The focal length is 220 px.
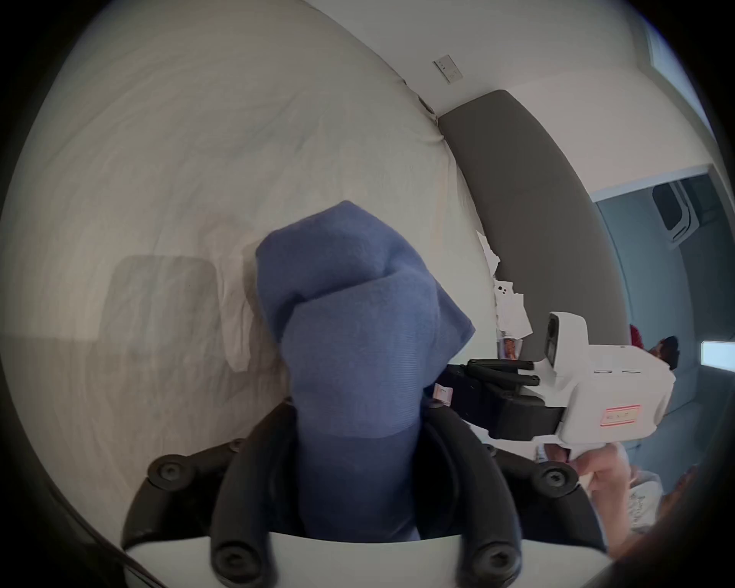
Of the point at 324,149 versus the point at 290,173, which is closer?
the point at 290,173

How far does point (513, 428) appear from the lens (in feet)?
0.36

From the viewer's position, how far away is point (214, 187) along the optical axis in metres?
0.09

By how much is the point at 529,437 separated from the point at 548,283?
72.5cm

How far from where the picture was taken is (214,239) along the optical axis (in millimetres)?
85

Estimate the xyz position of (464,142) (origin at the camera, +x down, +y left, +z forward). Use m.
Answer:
(-0.778, -0.491, 0.863)

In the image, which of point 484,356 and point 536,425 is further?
point 484,356

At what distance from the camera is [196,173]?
0.08 metres

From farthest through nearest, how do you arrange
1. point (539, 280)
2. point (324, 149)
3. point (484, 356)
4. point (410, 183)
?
1. point (539, 280)
2. point (484, 356)
3. point (410, 183)
4. point (324, 149)

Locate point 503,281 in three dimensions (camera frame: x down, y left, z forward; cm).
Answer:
(-5.2, -50.5, 71.2)

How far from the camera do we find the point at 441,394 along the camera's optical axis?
170 mm

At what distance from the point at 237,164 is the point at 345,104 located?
205 mm

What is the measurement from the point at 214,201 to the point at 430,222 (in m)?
0.28

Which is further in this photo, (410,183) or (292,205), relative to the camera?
(410,183)

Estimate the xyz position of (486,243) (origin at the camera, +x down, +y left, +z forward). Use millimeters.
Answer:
(-193, -440, 719)

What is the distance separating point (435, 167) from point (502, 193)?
498 mm

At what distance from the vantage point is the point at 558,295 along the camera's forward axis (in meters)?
0.56

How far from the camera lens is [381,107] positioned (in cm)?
30.3

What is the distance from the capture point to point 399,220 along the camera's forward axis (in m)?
0.22

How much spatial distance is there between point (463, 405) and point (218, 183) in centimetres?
22.8

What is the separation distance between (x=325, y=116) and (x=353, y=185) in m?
0.09

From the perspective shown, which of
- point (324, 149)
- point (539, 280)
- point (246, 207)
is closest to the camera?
point (246, 207)

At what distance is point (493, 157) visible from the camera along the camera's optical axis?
75.4 centimetres
